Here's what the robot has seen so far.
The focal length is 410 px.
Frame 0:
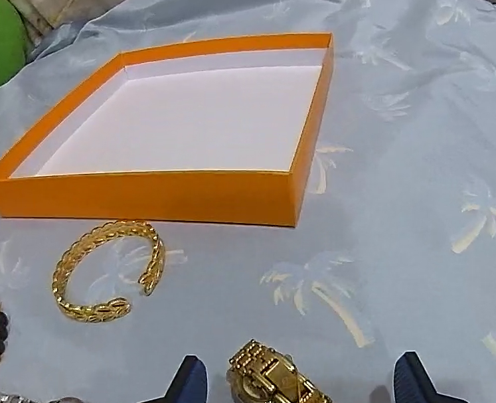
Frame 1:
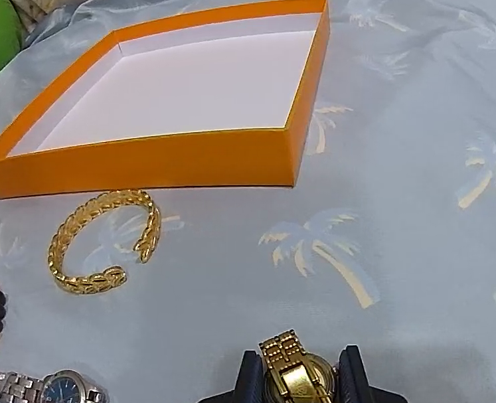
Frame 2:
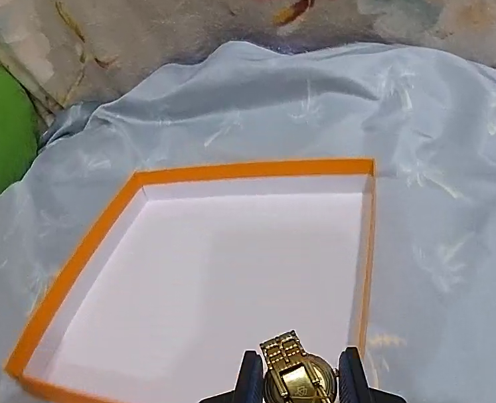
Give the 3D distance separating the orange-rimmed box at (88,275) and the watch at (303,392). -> 23.9cm or so.
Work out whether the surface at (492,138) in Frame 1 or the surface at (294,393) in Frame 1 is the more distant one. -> The surface at (492,138) in Frame 1 is farther.
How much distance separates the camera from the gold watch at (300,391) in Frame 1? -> Roughly 10.1cm from the viewpoint.
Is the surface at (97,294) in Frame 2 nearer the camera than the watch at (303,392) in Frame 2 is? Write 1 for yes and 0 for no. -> 0
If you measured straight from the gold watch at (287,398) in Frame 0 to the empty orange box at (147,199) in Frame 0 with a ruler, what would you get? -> roughly 12.9cm
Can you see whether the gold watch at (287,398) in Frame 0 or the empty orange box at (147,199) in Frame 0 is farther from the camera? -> That would be the empty orange box.
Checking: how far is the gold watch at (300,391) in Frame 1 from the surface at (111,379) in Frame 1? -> Roughly 7.3cm.
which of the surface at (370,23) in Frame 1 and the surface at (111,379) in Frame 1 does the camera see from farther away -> Looks like the surface at (370,23) in Frame 1.
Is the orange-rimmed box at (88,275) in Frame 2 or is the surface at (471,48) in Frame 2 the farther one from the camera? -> Probably the surface at (471,48) in Frame 2.
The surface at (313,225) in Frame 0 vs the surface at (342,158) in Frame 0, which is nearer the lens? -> The surface at (313,225) in Frame 0 is nearer the lens.
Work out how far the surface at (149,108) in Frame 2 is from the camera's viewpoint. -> Estimated at 46.9cm.
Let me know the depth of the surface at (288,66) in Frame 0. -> Maybe 35.2cm.
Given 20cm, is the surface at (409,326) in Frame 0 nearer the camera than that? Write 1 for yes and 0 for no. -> 1
